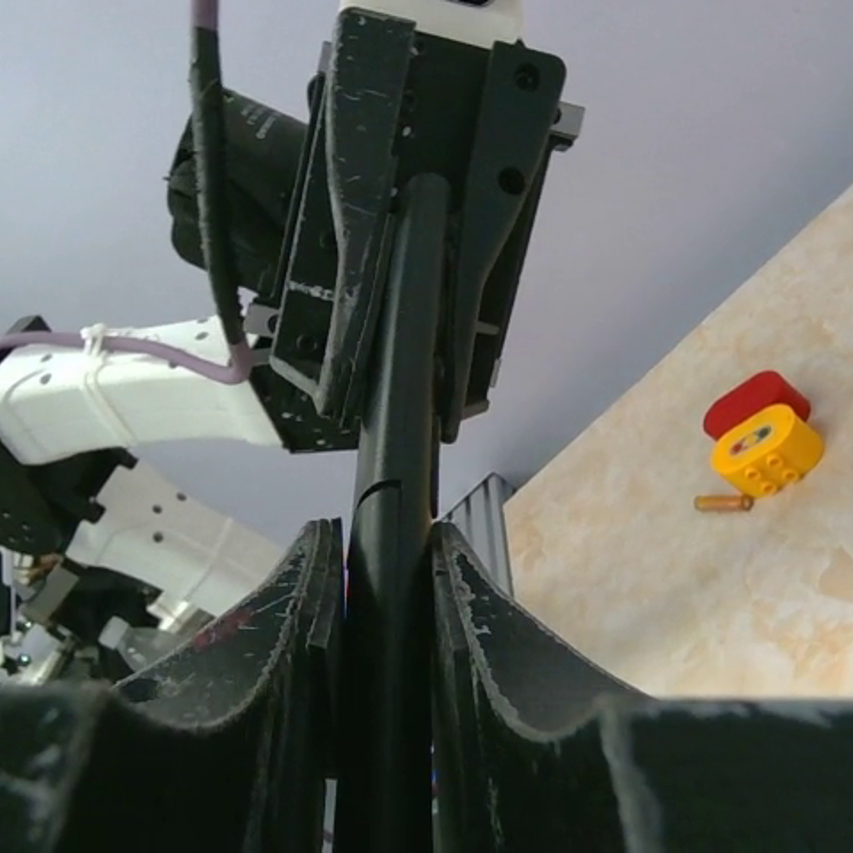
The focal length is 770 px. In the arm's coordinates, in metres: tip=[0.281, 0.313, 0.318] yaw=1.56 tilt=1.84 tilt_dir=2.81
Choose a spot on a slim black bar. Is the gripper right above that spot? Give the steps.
Slim black bar: at (407, 358)
Where the gripper would land: right of the picture
Error right in the picture ~ 0.025 m (measured parallel to the ground, though from here the point appears left of the landing spot)
Error up in the picture ~ 0.019 m
Picture right, in the arm's axes = (cos(yaw), sin(yaw)) = (cos(1.56), sin(1.56)) = (0.011, 1.000)
Picture up, in the arm's axes = (-sin(yaw), cos(yaw)) = (-1.000, 0.011)
Move = error right * picture right + error up * picture up = 0.025 * (0.011, 1.000) + 0.019 * (-1.000, 0.011) = (-0.019, 0.025) m
New position = tip + move = (0.281, 0.313) + (-0.019, 0.025) = (0.262, 0.338) m
Length of the move = sqrt((-0.019)**2 + 0.025**2) = 0.031 m
Lined up (within 0.02 m)? 0.031 >= 0.02, so no
